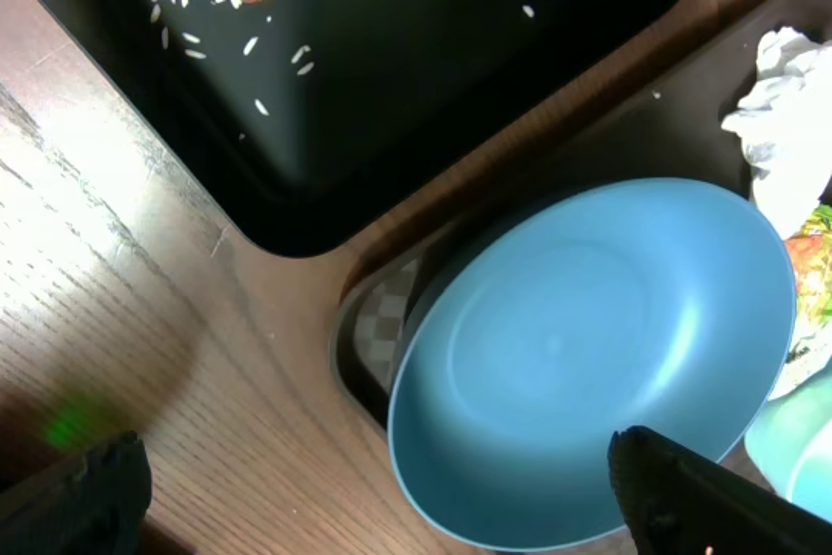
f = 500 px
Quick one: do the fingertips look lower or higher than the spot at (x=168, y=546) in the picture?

Higher

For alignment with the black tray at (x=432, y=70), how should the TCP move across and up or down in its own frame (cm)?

Right 2.2 centimetres, up 5.9 centimetres

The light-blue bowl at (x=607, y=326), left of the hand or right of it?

Right

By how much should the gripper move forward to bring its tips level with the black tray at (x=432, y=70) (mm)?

146 millimetres

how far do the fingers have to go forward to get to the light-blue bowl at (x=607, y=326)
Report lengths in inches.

6.4 inches

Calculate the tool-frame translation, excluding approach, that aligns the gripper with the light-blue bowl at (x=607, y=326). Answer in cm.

Right 12.5 centimetres, down 7.0 centimetres

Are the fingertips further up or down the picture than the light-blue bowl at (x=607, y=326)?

Down

